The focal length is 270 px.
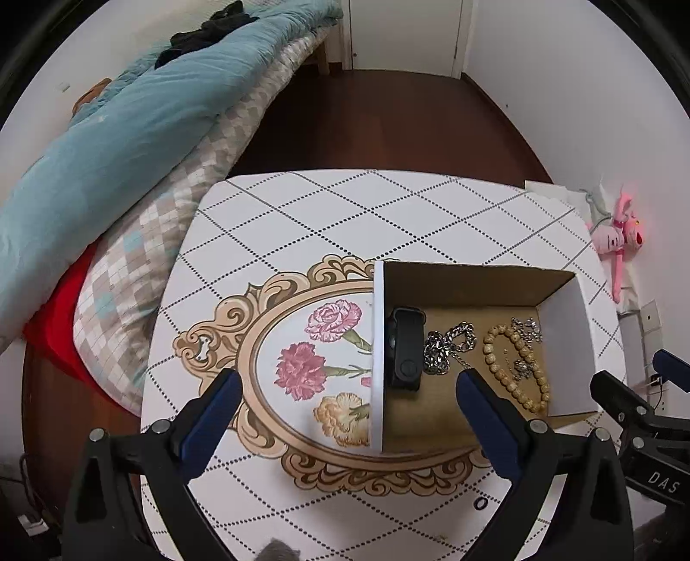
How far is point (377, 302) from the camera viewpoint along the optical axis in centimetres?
15.5

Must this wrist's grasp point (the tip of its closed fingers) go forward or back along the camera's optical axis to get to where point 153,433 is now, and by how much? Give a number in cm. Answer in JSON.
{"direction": "back", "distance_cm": 7.3}

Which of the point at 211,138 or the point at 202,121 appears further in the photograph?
the point at 211,138

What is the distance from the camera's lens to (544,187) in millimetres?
601

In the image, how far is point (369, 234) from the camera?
0.261 meters

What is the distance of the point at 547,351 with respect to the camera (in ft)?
0.635

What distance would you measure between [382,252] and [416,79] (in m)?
1.925

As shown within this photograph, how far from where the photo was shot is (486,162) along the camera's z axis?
95.7cm

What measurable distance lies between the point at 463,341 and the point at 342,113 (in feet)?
4.368

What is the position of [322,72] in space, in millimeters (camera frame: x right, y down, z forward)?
(-183, -1586, 1404)

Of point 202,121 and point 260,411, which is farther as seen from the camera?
point 202,121

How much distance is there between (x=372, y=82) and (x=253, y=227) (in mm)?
1710

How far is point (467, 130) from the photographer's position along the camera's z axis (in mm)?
1068

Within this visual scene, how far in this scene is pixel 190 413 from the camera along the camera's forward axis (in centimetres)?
7.2

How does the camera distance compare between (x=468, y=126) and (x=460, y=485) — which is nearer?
(x=460, y=485)

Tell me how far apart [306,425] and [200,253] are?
0.695 feet

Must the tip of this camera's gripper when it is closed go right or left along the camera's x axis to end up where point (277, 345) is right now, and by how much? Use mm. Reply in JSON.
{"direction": "left", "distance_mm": 60}

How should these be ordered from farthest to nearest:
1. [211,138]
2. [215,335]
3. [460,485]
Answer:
[211,138] → [215,335] → [460,485]

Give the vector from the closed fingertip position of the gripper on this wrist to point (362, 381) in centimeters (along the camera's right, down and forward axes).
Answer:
(1.2, 3.5, 7.2)

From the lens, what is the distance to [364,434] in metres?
0.184

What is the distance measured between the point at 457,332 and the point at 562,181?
105.0 centimetres

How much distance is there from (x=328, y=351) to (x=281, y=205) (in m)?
0.172

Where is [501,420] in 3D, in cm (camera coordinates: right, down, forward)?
(5.0, 4.1, 6.8)

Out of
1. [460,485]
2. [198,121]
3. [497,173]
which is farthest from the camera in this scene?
[497,173]

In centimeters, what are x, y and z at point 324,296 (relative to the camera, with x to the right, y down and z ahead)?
(-2.0, 0.3, 23.5)

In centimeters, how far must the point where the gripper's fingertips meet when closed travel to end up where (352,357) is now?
8.3

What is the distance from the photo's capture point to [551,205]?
0.916 feet
